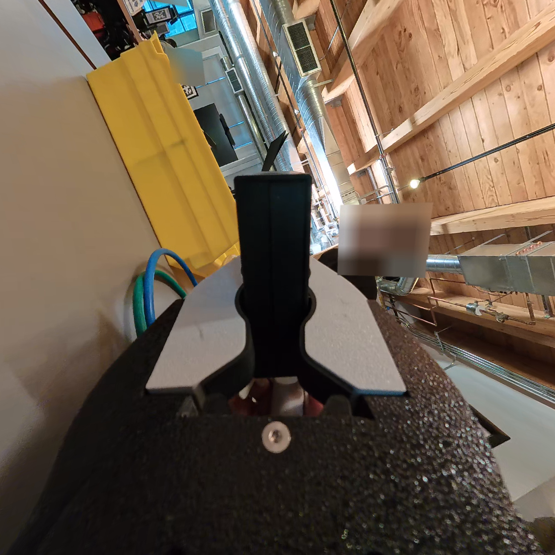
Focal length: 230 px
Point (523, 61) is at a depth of 72.4 in.
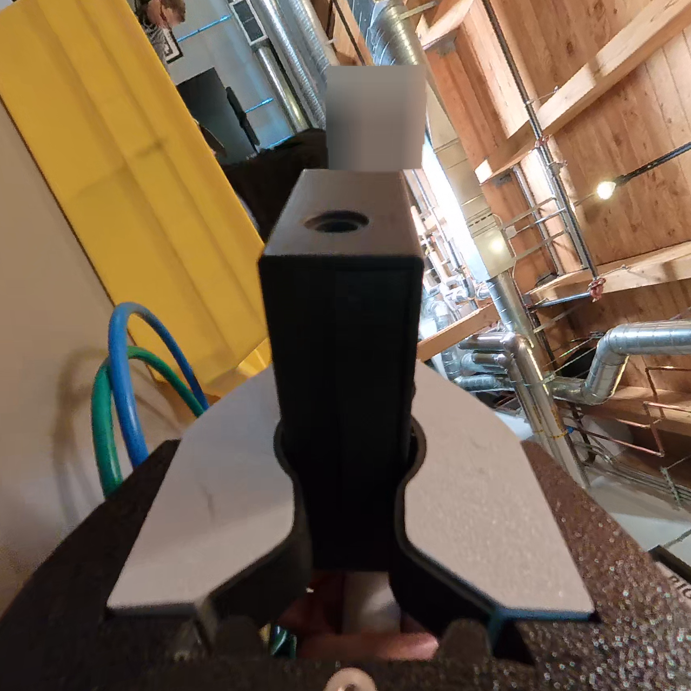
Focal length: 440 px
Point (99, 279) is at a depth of 11.6 in.
